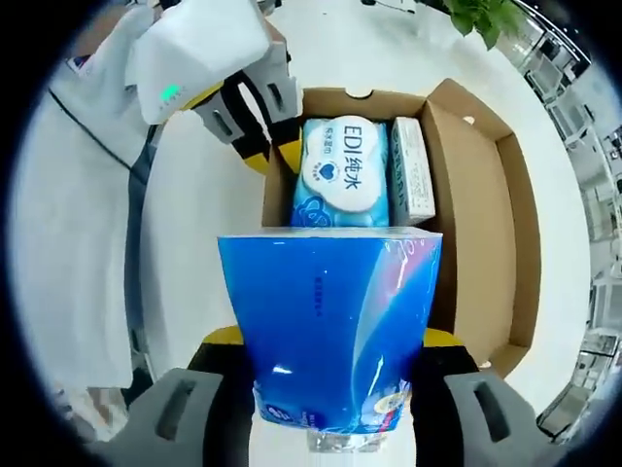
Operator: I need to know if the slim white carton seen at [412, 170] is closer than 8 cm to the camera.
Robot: no
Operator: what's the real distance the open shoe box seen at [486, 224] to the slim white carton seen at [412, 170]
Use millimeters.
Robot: around 95 mm
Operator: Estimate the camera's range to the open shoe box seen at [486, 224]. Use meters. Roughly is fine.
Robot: around 0.16 m
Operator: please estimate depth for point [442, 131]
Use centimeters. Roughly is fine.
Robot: around 16 cm
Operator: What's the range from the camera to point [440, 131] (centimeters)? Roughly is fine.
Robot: around 16 cm
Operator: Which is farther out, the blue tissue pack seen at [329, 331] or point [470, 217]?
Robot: point [470, 217]
